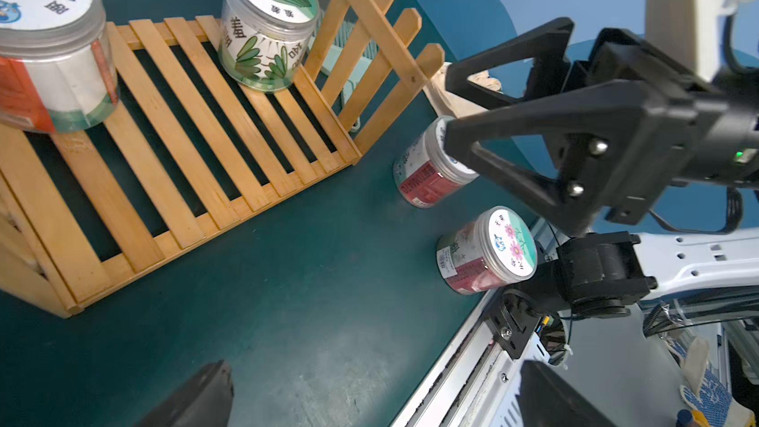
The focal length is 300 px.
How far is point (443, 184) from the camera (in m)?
0.366
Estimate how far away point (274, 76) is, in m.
0.312
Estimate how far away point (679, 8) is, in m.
0.137
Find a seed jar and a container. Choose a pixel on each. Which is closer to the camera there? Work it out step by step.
Seed jar: pixel (487, 256), depth ≈ 32.7 cm
Container: pixel (27, 38), depth ≈ 15.9 cm
Comparison: 15.9 < 32.7
Closer: container
